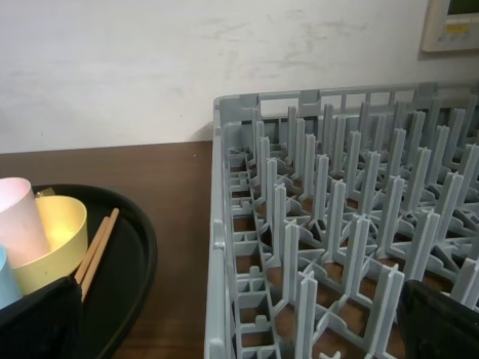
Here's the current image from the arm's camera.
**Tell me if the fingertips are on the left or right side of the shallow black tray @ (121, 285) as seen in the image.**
right

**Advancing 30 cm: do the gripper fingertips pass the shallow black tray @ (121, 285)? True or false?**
true

